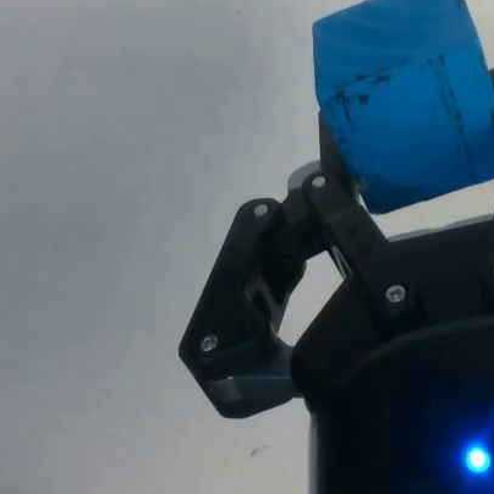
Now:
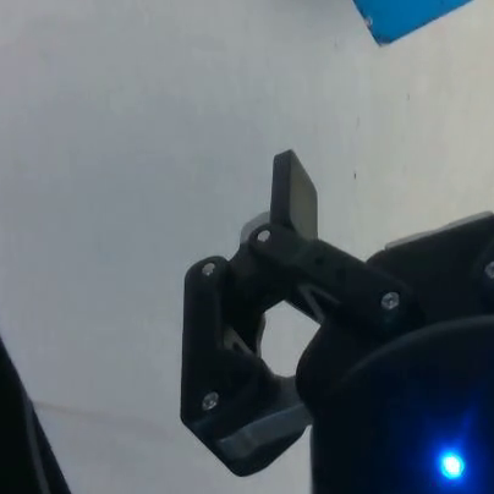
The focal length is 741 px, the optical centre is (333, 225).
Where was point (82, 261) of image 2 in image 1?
[64, 235]
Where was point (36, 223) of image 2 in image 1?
[20, 175]
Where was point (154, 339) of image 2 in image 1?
[121, 351]
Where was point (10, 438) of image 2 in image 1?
out of view
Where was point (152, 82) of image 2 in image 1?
[232, 24]
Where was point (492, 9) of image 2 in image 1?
out of view
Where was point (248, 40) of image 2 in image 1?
out of view
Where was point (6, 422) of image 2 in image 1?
out of view
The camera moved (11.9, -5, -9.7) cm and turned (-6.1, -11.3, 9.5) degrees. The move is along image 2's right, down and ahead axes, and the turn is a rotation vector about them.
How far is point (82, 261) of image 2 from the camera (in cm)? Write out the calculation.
In image 1: (64, 235)
Lens distortion: small
With the camera's turn undone = (64, 235) rotated by (6.1, 11.3, -9.5) degrees = (218, 188)
Parallax in x = 218 - 82 = 136 px
Pixels from centre = 218 - 333 = -115 px
Depth = (focal length * move right - pixels from centre * move ahead) / parallax = (741 * 11.9 - (-115) * (-9.7)) / 136 = (8817.9 - 1115.5) / 136 = 7702.4 / 136 = 56.6 cm
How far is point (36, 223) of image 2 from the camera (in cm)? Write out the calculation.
In image 1: (20, 175)
Lens distortion: small
With the camera's turn undone = (20, 175) rotated by (6.1, 11.3, -9.5) degrees = (168, 139)
Parallax in x = 168 - 36 = 132 px
Pixels from centre = 168 - 333 = -165 px
Depth = (focal length * move right - pixels from centre * move ahead) / parallax = (741 * 11.9 - (-165) * (-9.7)) / 132 = (8817.9 - 1600.5) / 132 = 7217.4 / 132 = 54.7 cm
